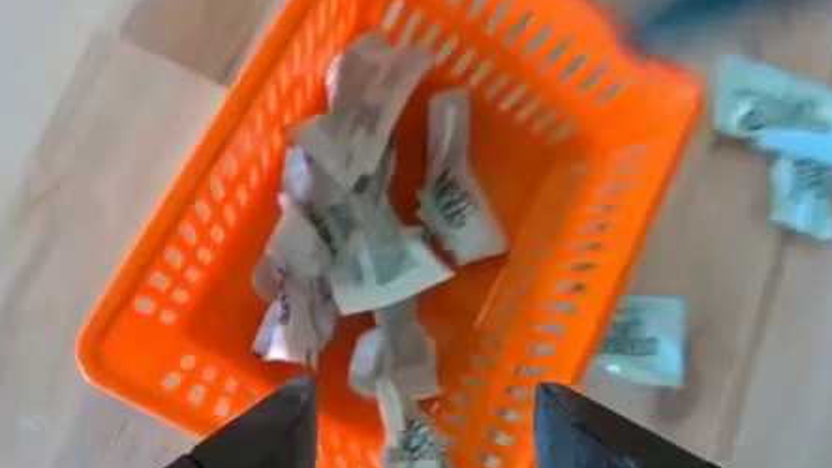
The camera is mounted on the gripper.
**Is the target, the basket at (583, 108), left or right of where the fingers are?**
right

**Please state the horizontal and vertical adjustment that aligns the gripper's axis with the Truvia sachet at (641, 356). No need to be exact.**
88 millimeters right, then 40 millimeters down

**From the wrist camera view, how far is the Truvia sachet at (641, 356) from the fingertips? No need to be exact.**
148 millimeters

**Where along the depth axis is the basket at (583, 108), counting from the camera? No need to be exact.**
201 millimeters

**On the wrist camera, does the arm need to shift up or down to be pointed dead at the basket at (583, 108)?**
up

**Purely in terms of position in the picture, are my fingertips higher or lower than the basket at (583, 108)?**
lower

